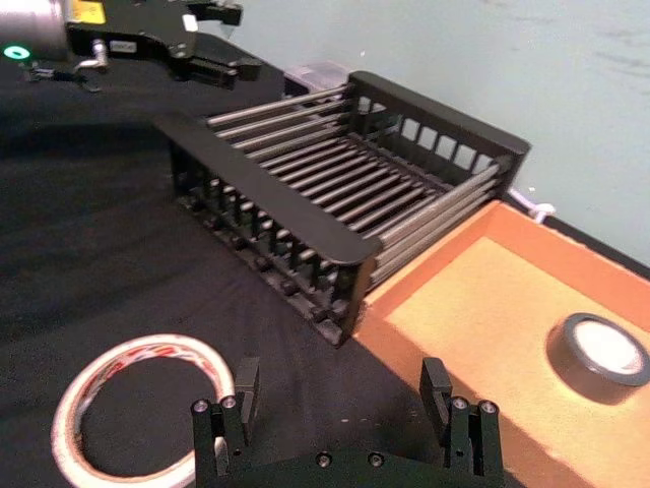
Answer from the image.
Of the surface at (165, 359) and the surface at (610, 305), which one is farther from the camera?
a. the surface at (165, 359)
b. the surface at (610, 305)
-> b
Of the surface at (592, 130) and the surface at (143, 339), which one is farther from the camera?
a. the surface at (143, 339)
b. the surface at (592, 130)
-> b
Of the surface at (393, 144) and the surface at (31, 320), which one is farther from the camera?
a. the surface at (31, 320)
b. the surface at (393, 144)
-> b
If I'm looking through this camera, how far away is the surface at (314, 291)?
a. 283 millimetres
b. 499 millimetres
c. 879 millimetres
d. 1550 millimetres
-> a
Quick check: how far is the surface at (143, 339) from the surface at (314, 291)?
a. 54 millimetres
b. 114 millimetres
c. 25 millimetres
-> b
